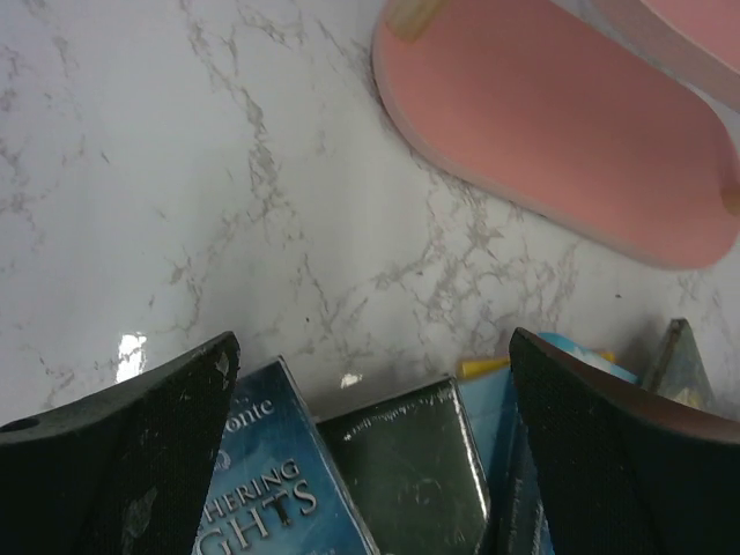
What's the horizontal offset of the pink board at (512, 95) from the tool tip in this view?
109 millimeters to the right

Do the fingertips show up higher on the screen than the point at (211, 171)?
no

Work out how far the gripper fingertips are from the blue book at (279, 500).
approximately 150 millimeters

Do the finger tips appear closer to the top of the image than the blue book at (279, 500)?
yes

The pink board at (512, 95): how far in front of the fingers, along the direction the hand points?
approximately 256 millimeters

